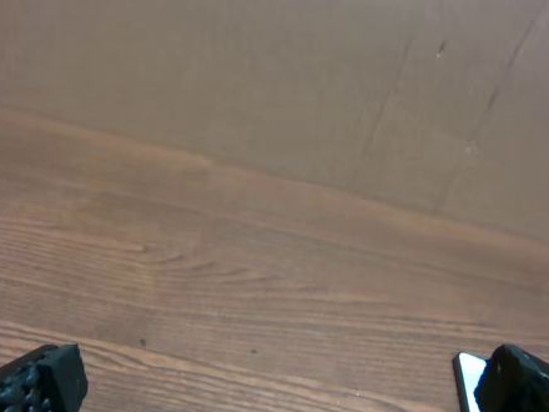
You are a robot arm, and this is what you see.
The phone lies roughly 33 centimetres from the fingertips.
